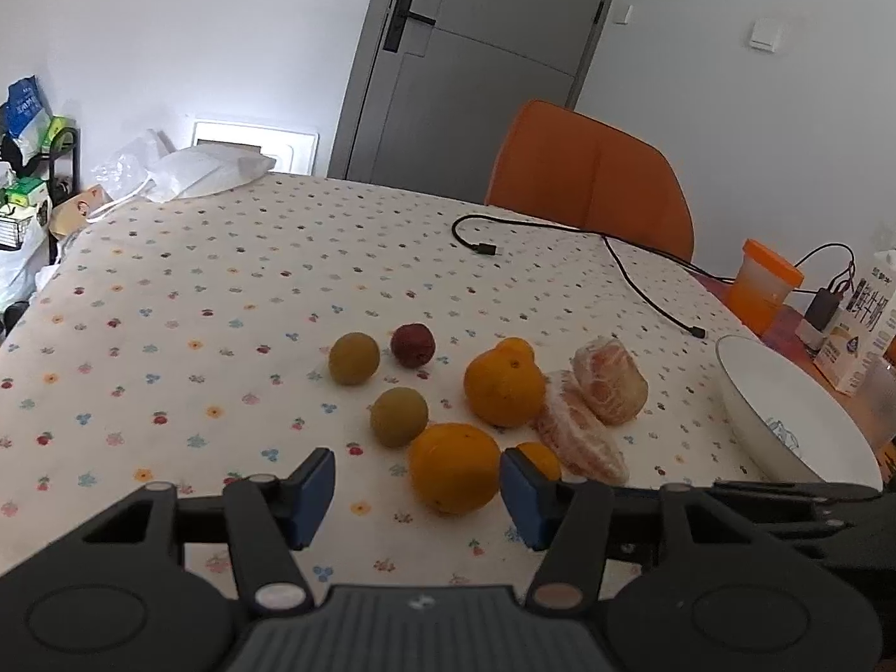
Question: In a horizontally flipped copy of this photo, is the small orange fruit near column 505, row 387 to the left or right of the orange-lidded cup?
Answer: right

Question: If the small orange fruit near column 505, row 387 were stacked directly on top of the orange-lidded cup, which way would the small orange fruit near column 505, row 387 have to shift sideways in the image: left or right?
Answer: right

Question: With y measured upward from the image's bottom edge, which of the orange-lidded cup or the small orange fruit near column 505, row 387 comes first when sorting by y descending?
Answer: the orange-lidded cup

